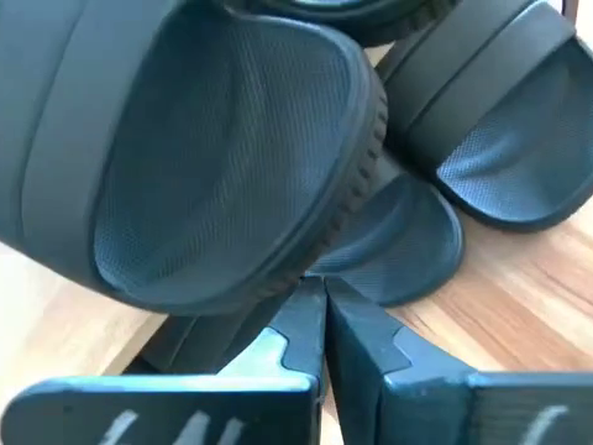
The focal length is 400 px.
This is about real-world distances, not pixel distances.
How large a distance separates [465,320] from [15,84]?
23.6 cm

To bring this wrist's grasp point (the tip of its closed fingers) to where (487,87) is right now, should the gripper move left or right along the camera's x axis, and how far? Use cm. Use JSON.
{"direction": "right", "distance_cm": 8.7}

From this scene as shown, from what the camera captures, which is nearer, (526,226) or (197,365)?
(526,226)

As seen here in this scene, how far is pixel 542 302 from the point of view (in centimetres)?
21.9

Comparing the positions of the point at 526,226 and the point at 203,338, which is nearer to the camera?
the point at 526,226

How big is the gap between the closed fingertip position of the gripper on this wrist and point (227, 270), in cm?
2.7

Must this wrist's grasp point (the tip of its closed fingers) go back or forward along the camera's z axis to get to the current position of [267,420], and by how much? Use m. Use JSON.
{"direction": "back", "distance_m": 0.075}

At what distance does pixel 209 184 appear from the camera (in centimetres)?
11.0

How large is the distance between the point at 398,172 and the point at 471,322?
97 mm

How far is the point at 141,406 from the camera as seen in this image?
0.034m

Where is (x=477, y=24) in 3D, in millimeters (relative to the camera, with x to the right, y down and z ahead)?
(91, -99, 200)

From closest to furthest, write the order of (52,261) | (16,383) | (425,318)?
(52,261), (16,383), (425,318)

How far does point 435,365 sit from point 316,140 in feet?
0.193

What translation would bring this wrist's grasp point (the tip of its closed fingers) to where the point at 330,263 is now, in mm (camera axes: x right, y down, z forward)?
(13, 7, 142)

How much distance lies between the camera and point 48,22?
9.8 centimetres

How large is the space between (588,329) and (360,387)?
0.200 metres

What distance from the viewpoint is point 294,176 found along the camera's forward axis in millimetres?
100

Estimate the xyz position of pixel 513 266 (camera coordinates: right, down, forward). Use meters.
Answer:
(0.123, 0.025, 0.228)

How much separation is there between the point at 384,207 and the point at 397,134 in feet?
0.144

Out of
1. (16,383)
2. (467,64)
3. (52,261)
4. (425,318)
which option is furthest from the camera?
(425,318)

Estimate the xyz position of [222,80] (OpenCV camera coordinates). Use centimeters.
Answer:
(-2.0, -3.8, 10.7)

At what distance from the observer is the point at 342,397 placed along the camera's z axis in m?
0.081

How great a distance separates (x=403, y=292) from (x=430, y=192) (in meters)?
0.060

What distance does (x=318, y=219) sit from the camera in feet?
0.320

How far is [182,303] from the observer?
0.100m

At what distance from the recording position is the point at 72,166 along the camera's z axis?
0.319 ft

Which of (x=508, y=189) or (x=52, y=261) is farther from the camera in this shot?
(x=508, y=189)
